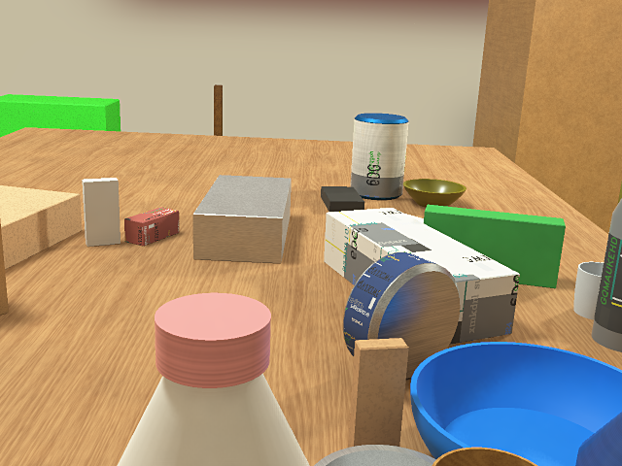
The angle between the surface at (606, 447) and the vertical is 32°.
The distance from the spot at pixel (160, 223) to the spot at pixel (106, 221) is 5.7 cm.
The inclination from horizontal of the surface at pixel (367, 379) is 90°.
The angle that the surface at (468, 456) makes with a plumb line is 0°.
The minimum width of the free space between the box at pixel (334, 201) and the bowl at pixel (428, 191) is 6.3 cm.
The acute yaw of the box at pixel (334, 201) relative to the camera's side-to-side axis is 83°.
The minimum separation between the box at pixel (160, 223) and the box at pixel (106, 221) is 0.5 cm.
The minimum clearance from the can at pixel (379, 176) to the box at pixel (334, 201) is 0.5 cm.
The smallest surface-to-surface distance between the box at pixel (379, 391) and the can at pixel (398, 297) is 5.9 cm.
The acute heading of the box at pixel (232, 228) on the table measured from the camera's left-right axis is 89°.
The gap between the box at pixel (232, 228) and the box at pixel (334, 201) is 5.4 cm.
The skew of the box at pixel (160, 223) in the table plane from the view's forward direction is 28°.
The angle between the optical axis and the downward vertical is 73°.
